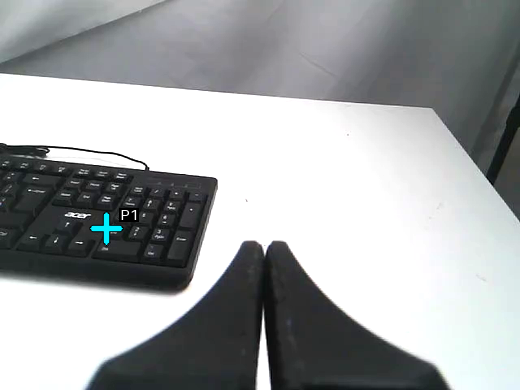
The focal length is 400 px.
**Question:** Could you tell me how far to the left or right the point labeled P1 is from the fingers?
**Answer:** 133 mm left

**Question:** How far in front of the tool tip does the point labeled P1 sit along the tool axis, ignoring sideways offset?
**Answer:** 215 mm

